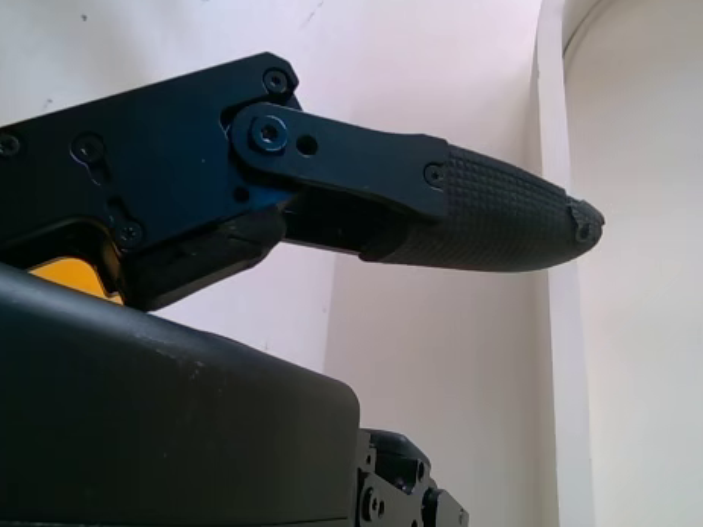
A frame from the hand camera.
Input: Check which of the surface at column 586, row 17 and the surface at column 9, row 91 is farther from the camera.
Output: The surface at column 586, row 17 is further.
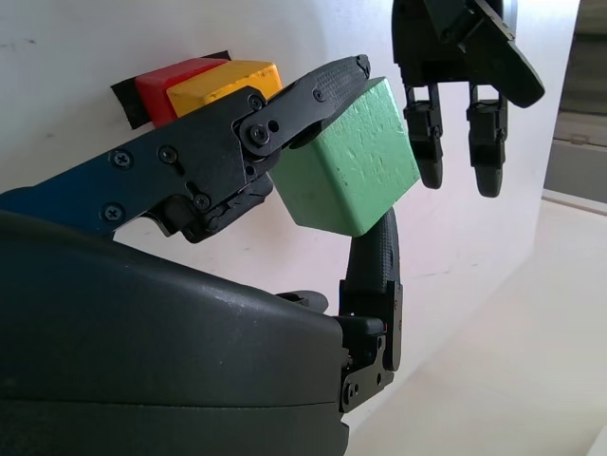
Input: Check which of the surface at column 487, row 371 and the surface at column 457, row 162 is farther from the camera.
Output: The surface at column 487, row 371 is further.
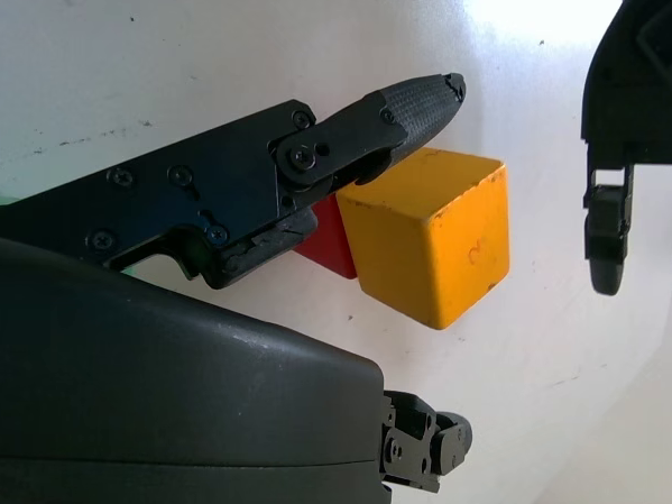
Input: Check which of the surface at column 313, row 168 and the surface at column 594, row 384 is farther from the camera.
Output: The surface at column 594, row 384 is further.
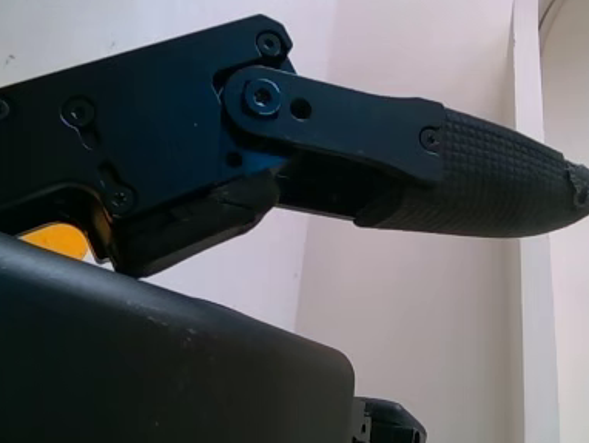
Input: Check which of the surface at column 432, row 56 and the surface at column 164, row 105 is farther from the camera.
Output: The surface at column 432, row 56 is further.
